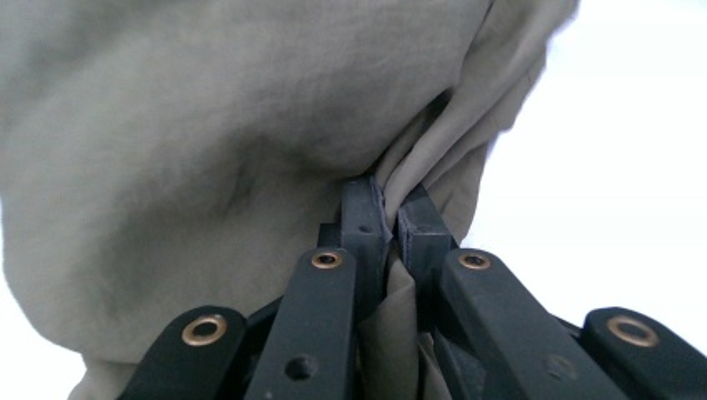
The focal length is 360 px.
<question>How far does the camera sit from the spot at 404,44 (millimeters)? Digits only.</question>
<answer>86</answer>
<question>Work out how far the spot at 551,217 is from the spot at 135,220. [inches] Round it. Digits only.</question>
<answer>5</answer>
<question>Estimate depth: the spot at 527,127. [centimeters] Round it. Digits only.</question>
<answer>15</answer>
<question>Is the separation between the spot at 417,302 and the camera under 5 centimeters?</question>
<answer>No.</answer>
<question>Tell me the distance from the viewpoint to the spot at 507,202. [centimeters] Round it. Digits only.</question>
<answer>14</answer>
